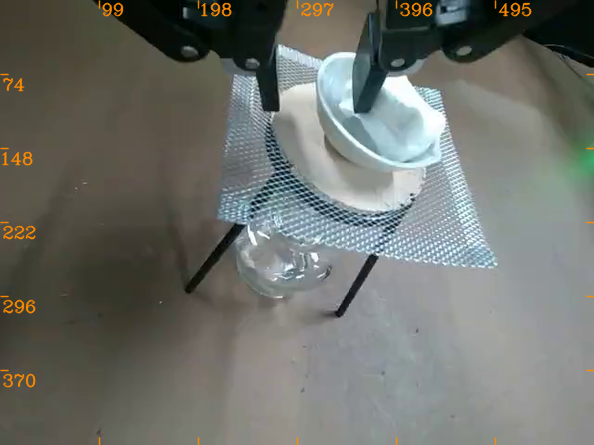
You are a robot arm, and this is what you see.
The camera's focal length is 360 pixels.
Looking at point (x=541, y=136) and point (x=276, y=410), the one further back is point (x=541, y=136).
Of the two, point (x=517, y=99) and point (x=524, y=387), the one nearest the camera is point (x=524, y=387).
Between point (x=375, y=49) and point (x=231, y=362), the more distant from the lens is point (x=231, y=362).
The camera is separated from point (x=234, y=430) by 8.1 in.
